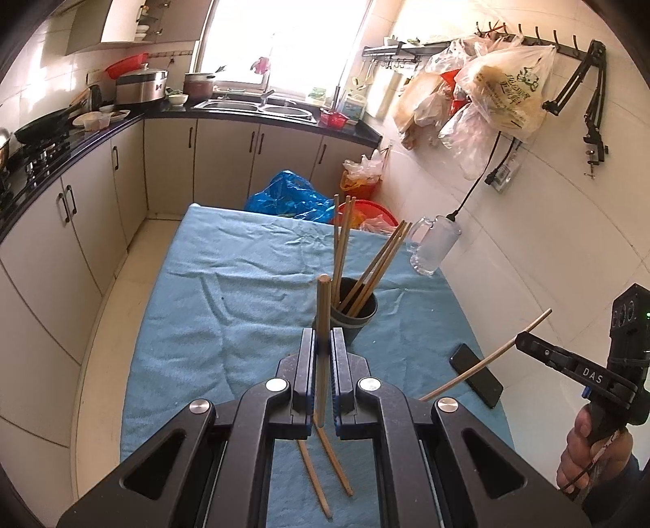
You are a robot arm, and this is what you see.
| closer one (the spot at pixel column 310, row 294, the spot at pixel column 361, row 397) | The spot at pixel column 361, row 397 |
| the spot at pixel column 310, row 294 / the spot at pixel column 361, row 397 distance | 40.4 cm |
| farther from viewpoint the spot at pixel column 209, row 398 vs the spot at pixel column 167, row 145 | The spot at pixel column 167, row 145 |
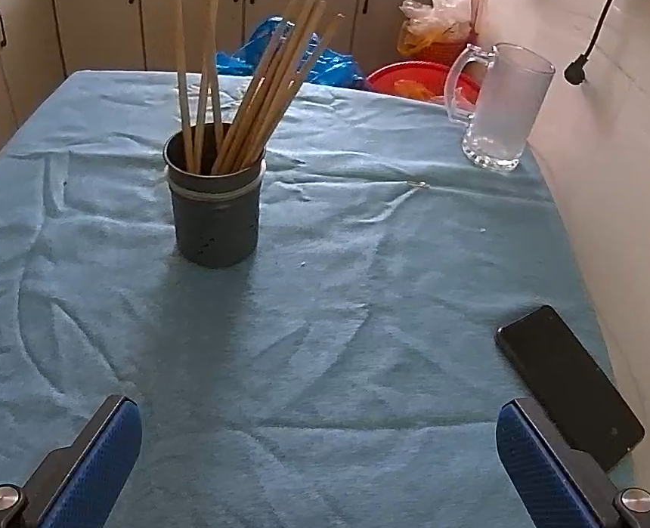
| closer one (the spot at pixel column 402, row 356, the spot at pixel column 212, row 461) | The spot at pixel column 212, row 461 |
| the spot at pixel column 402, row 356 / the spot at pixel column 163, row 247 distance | 23.3 cm |
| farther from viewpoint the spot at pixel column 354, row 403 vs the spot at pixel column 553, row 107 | The spot at pixel column 553, row 107 |
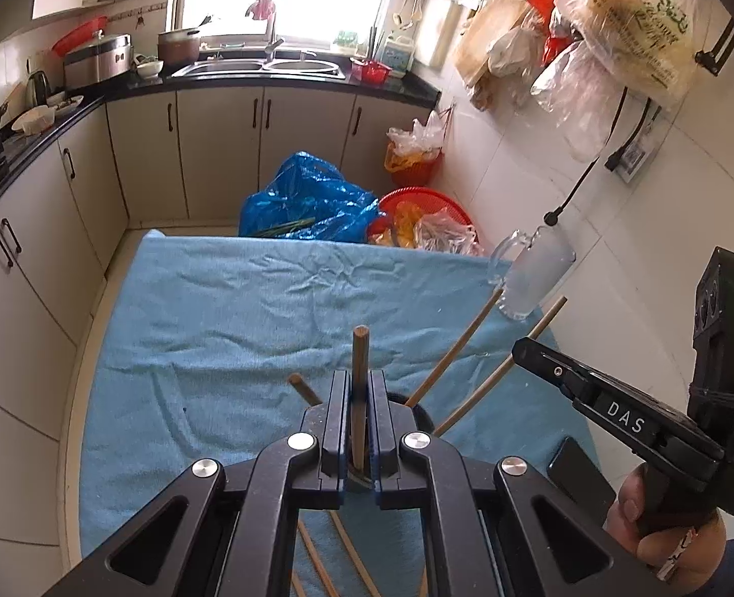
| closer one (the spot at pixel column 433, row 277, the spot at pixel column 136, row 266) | The spot at pixel column 136, row 266 |
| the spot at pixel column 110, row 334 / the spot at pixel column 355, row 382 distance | 37.0 cm |
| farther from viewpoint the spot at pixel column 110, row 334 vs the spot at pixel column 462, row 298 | The spot at pixel column 462, row 298 |
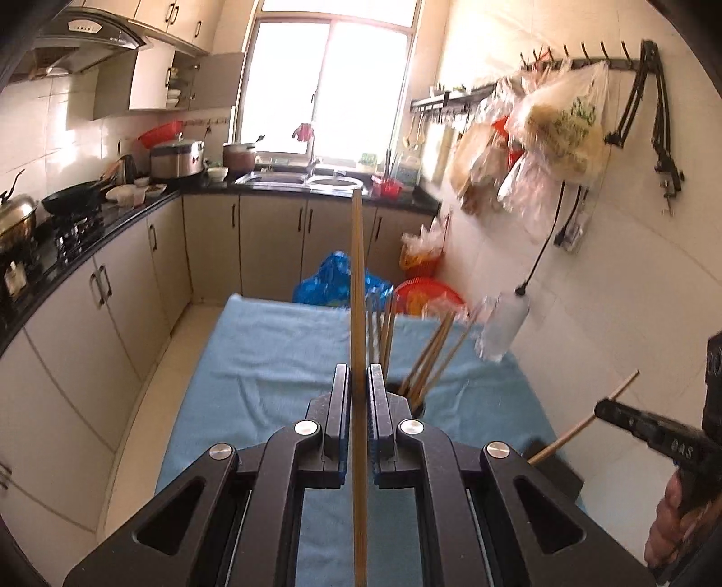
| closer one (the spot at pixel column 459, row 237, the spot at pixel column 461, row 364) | The spot at pixel column 461, row 364 |
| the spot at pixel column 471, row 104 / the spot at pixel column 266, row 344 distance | 133.5 cm |
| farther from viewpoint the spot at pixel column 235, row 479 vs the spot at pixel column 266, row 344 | The spot at pixel column 266, row 344 |
